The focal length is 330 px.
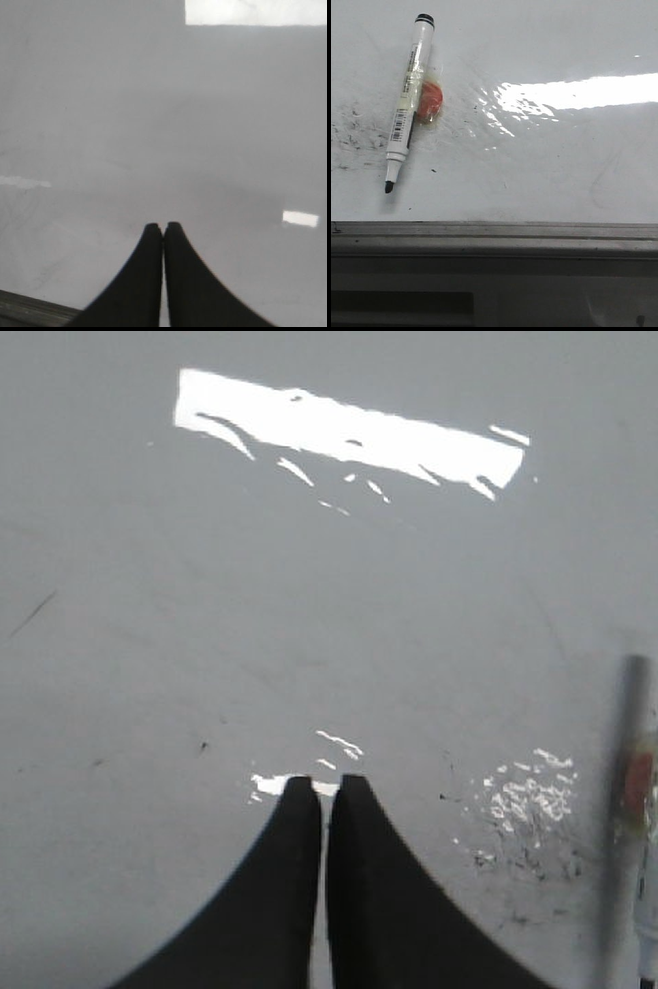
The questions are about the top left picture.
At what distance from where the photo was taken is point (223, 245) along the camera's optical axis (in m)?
0.26

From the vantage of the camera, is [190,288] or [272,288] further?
[272,288]

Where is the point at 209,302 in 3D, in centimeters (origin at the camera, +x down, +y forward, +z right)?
(2.8, 6.9, 0.9)

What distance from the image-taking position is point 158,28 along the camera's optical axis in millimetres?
262

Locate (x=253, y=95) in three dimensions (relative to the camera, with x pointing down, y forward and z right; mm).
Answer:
(-51, 249, 68)

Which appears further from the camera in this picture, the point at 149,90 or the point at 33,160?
the point at 33,160

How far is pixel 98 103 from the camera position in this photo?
273 mm

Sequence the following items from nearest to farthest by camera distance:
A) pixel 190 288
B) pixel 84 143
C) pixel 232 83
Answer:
pixel 190 288 → pixel 232 83 → pixel 84 143

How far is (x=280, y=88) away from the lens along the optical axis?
0.24 m

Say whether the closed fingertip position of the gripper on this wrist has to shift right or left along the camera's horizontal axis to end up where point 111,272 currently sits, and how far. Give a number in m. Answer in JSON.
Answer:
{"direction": "left", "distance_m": 0.044}

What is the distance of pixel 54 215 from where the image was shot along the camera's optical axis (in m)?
0.28

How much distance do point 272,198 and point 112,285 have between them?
0.20m

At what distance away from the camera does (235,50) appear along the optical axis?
0.25 m

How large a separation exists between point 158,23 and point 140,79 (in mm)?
46

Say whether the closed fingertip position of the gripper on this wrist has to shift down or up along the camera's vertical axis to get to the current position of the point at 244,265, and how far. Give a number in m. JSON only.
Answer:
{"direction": "down", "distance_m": 0.048}

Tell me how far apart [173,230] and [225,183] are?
158 mm

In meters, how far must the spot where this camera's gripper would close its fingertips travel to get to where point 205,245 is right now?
0.15

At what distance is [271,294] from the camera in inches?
9.98

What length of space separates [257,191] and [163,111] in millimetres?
96

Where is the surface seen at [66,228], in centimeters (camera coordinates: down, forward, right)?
(5.4, 28.1, -8.1)

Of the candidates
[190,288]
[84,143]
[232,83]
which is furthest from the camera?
[84,143]

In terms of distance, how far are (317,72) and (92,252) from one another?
0.22m

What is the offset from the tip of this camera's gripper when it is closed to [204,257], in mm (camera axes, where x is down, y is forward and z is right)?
(44, 145, 31)

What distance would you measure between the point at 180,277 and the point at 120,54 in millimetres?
224

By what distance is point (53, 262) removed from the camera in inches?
11.17

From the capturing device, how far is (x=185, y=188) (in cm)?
26.2

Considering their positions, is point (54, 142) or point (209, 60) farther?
point (54, 142)
